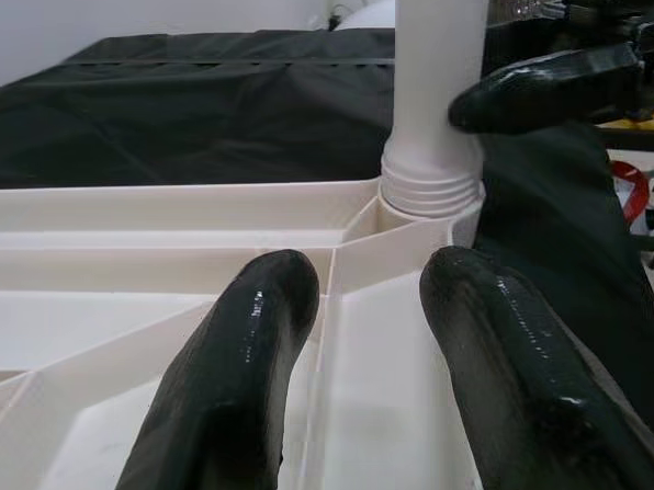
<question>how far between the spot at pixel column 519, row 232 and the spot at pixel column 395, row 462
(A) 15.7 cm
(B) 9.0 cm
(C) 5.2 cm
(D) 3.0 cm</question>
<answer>(A)</answer>
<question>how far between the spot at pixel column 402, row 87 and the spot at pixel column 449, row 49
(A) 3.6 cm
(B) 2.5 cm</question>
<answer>(B)</answer>
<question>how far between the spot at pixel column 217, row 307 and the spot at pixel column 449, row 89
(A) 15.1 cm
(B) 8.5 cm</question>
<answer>(A)</answer>
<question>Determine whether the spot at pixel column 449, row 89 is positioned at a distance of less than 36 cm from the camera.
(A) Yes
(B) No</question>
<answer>(A)</answer>
